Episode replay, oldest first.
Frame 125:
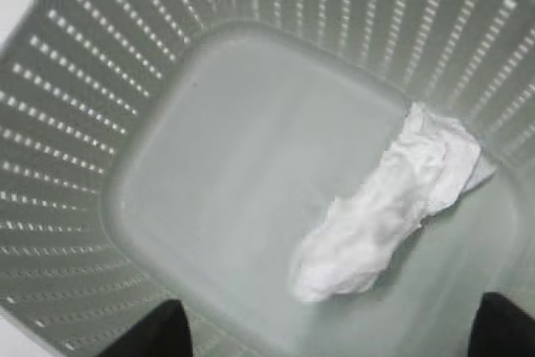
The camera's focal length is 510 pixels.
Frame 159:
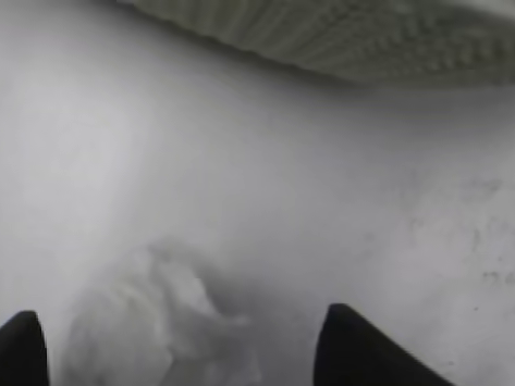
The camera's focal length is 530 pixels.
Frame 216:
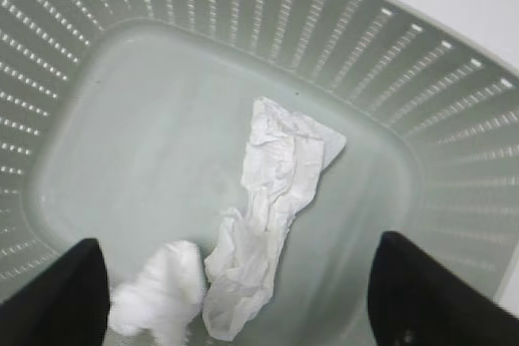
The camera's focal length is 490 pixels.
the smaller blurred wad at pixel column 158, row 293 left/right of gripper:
Left
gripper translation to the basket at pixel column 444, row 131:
Right: 9.0 centimetres, then up: 0.1 centimetres, then forward: 9.9 centimetres
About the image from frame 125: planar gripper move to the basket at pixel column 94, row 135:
Left: 9.7 centimetres, then up: 2.1 centimetres
